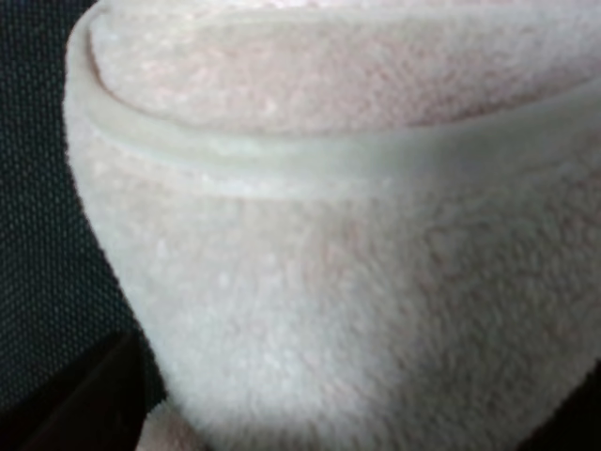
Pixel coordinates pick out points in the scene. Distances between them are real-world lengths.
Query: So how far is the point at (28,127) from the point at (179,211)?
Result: 9.5 centimeters.
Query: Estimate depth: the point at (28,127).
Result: 14.2 centimeters.
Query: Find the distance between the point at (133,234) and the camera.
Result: 7.3 centimeters.
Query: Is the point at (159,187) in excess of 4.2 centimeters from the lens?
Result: Yes.
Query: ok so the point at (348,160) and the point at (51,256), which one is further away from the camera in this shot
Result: The point at (51,256).
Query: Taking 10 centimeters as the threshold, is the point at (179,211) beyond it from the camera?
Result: No.
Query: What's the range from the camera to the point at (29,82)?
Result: 13.9 centimeters.
